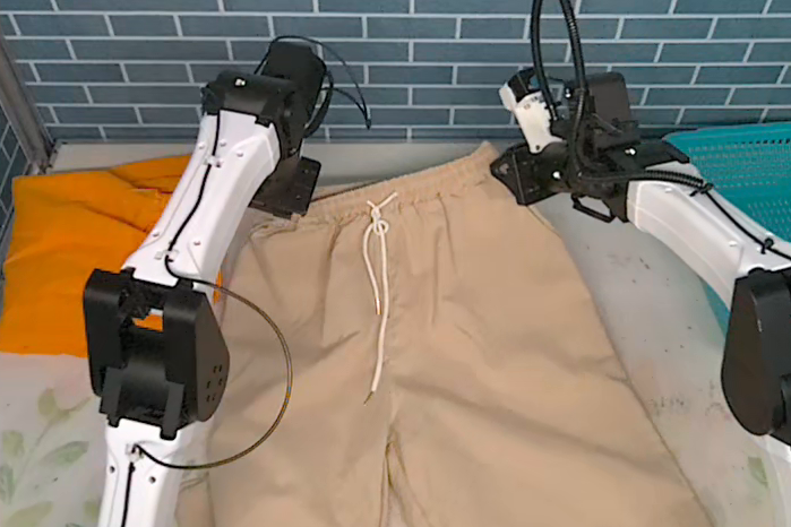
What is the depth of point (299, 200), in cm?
91.7
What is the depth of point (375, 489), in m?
0.88
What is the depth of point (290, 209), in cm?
91.1
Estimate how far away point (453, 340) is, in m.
1.00
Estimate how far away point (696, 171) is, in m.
0.76
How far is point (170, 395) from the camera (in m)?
0.64
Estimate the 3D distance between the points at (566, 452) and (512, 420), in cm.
7.3
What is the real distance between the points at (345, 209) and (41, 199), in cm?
42.8
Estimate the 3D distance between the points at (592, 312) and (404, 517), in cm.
32.8
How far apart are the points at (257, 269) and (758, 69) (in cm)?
75.2
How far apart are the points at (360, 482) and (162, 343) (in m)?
0.35
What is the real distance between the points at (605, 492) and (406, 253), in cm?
36.0
